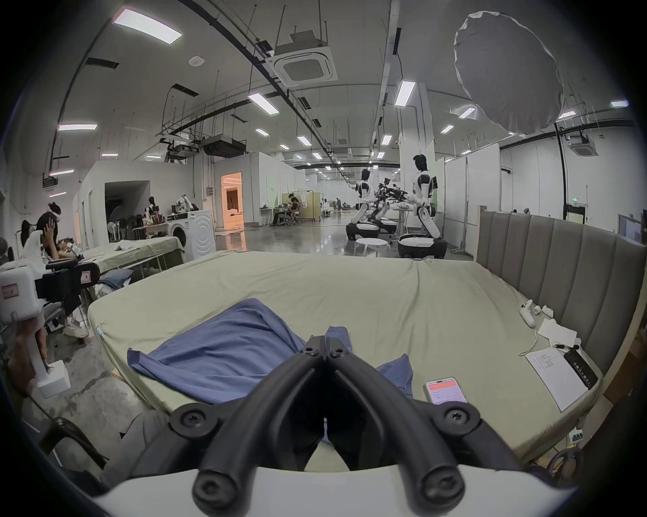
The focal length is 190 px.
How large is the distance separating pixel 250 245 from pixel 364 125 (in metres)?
7.539

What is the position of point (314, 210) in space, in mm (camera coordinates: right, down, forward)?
(-391, -2063, 8027)

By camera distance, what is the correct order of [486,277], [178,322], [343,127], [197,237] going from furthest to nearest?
[343,127] → [197,237] → [486,277] → [178,322]

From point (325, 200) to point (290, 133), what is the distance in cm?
375.3

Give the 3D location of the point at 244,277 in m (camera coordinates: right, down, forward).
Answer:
(-0.376, 0.090, 0.859)

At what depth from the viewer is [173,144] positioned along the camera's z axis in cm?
487.0

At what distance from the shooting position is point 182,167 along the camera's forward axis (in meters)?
5.964

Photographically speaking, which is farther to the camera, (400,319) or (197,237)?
(197,237)

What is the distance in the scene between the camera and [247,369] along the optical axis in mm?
333

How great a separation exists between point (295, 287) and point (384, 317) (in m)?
0.369

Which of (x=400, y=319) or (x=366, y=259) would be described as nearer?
(x=400, y=319)

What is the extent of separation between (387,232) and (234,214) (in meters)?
6.417

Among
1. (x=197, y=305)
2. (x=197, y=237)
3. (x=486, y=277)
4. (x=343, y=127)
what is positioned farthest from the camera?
(x=343, y=127)

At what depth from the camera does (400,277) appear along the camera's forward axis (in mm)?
852

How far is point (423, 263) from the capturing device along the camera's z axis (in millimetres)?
1049

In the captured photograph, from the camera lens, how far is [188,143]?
533.0 centimetres

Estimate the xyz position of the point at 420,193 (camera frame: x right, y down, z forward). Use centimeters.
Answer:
(131.6, -88.1, 229.1)

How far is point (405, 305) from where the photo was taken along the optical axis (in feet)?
1.953

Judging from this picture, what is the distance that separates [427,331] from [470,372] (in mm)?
176

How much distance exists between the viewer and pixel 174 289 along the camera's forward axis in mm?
696

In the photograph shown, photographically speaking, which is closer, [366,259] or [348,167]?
[366,259]

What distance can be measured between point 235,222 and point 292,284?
26.694 feet

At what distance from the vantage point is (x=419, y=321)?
494mm
